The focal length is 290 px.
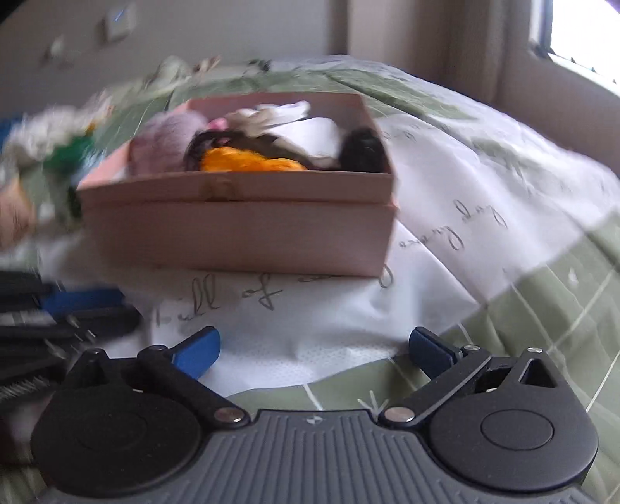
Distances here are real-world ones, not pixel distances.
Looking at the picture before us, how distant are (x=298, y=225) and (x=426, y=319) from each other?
0.09 meters

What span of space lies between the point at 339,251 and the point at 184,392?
117mm

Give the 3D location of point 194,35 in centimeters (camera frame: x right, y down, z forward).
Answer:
(-58.2, -110.7, 99.1)

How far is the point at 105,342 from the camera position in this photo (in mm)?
135

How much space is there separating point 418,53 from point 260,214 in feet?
5.93

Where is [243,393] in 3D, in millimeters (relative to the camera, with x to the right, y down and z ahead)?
(-34, 62, 125)

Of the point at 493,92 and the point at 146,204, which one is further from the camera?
the point at 493,92

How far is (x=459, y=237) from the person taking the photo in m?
0.19

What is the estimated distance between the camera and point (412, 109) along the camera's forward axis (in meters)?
0.41

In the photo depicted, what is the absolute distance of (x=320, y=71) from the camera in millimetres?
679

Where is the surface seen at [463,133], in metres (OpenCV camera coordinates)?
(0.215, -0.186, 0.345)

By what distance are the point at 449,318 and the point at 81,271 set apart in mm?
269

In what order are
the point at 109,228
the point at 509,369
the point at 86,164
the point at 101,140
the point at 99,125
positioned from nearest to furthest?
the point at 509,369 → the point at 109,228 → the point at 86,164 → the point at 101,140 → the point at 99,125

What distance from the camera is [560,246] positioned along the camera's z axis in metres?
0.18

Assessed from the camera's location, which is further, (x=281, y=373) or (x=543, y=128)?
(x=543, y=128)

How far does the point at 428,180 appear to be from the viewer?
0.25 metres

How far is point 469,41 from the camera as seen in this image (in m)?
1.09

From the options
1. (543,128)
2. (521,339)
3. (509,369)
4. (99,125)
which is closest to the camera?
(509,369)

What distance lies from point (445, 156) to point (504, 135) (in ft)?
0.78

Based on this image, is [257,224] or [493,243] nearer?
[257,224]

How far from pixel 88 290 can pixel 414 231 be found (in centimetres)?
22.9

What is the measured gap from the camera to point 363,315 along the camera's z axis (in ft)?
0.52

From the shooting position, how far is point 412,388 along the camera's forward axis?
5.15 inches
